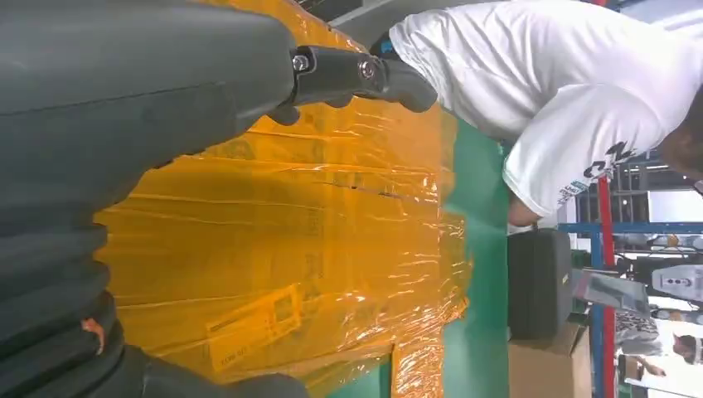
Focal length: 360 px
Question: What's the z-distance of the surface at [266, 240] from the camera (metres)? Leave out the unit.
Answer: 0.257

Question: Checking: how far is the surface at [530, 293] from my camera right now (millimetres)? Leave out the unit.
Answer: 736

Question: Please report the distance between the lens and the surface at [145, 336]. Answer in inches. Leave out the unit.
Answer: 7.5

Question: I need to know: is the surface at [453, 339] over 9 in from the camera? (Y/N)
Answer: Y

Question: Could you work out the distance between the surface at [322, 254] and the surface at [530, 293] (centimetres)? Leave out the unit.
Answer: 60.5

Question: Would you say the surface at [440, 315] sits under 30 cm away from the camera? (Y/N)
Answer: N

